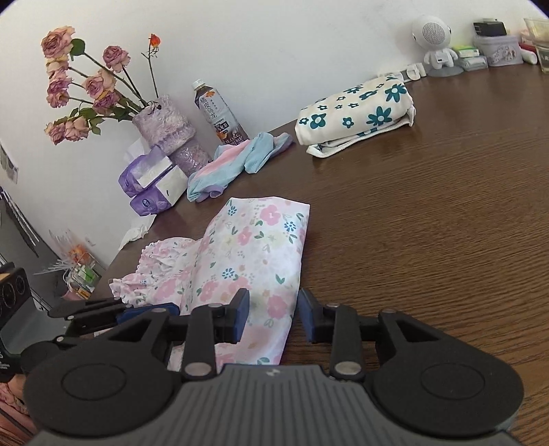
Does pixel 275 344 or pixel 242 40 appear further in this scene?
pixel 242 40

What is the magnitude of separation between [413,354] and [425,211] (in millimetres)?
152

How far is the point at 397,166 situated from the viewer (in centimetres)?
23.6

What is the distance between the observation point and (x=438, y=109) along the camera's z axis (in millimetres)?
277

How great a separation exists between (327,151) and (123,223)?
3.812 feet

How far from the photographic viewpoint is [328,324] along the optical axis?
0.09 m

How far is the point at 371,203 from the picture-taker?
22.0cm

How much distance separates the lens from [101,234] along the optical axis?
1.30 meters

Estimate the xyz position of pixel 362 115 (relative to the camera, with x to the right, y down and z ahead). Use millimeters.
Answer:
(113, -150, 291)

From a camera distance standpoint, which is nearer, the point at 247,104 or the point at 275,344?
the point at 275,344

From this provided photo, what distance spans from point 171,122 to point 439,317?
0.67 metres

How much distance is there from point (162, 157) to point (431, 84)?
0.60 meters

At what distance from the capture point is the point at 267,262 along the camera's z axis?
0.16 m

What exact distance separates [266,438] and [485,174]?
0.24 m

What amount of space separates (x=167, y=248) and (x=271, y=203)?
20.7cm

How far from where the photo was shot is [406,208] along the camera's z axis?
191 millimetres

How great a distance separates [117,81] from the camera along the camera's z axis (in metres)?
0.47

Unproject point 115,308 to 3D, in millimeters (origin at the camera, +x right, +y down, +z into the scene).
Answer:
(-150, 72, 201)

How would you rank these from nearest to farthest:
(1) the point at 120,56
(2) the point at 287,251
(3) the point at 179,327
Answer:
(3) the point at 179,327 → (2) the point at 287,251 → (1) the point at 120,56

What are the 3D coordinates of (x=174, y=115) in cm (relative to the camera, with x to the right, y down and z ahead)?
(-26.0, -30.6, 58.5)

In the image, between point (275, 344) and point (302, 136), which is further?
point (302, 136)

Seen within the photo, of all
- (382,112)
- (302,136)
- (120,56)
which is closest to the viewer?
(382,112)

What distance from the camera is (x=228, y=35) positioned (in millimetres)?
469
